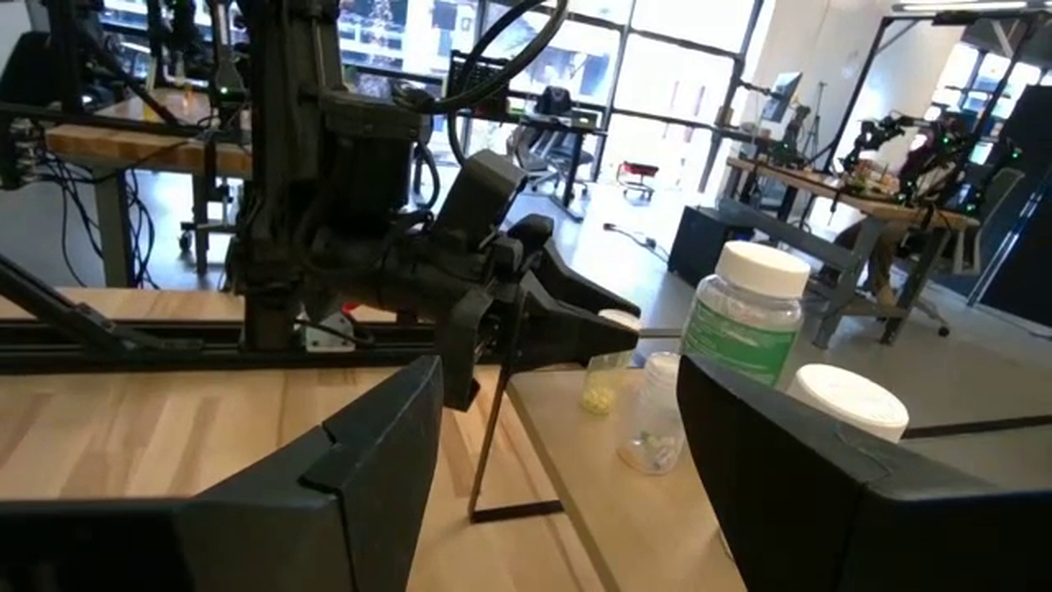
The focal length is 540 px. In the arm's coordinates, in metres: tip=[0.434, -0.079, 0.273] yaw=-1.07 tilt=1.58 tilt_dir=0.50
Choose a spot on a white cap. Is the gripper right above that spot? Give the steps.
White cap: pixel (758, 268)
Spot straight below the gripper: below the image
Gap right in the image ~ 0.127 m
Gap up in the image ~ 0.189 m
Image right, in the arm's axes = (cos(yaw), sin(yaw)) = (cos(-1.07), sin(-1.07)) = (0.480, -0.877)
Image up, in the arm's axes = (-sin(yaw), cos(yaw)) = (0.877, 0.480)
Move = gap right * image right + gap up * image up = 0.127 * (0.480, -0.877) + 0.189 * (0.877, 0.480) = (0.227, -0.021) m
Target = tip + move = (0.434, -0.079) + (0.227, -0.021) = (0.661, -0.100) m
Length of the move = sqrt(0.227**2 + (-0.021)**2) = 0.228 m
Lined up (within 0.02 m)? 0.228 >= 0.02, so no
